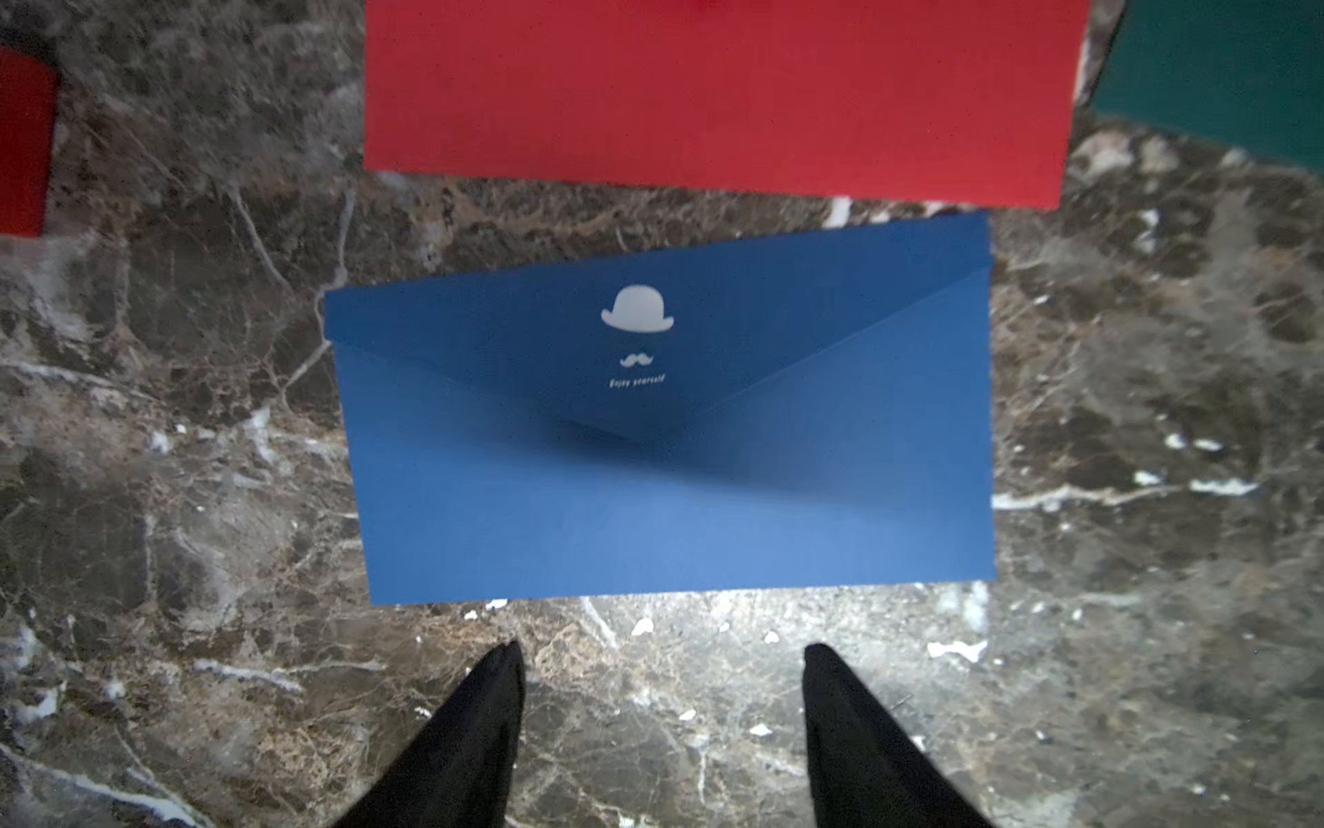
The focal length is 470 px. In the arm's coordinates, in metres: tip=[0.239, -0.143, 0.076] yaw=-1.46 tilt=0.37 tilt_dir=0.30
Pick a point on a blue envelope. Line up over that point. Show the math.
Blue envelope: pixel (667, 488)
Going straight down, the gripper lands at: (664, 536)
Error right in the image ~ 0.001 m
Error up in the image ~ 0.016 m
Image right, in the arm's axes = (cos(yaw), sin(yaw)) = (cos(-1.46), sin(-1.46)) = (0.111, -0.994)
Image up, in the arm's axes = (-sin(yaw), cos(yaw)) = (0.994, 0.111)
Move = error right * image right + error up * image up = 0.001 * (0.111, -0.994) + 0.016 * (0.994, 0.111) = (0.016, 0.001) m
Target = tip + move = (0.239, -0.143) + (0.016, 0.001) = (0.255, -0.142) m
Length of the move = sqrt(0.016**2 + 0.001**2) = 0.016 m
Already lined up (within 0.02 m)? 0.016 < 0.02, so yes
